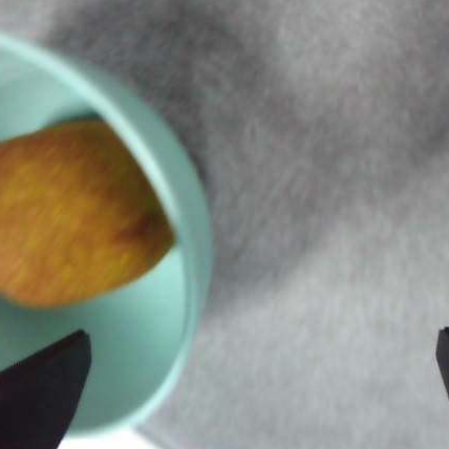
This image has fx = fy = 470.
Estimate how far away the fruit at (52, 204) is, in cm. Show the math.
Real span: about 5.1 cm
Edges: (26, 134), (88, 297)
Apparent span = sqrt((88 - 26)^2 + (297 - 134)^2) = 174 px
Depth = focal length * real span / apparent span = 470 * 5.1 / 174 = 13.8 cm
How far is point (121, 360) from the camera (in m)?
0.17
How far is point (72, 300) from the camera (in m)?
0.15
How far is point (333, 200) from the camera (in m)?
0.16
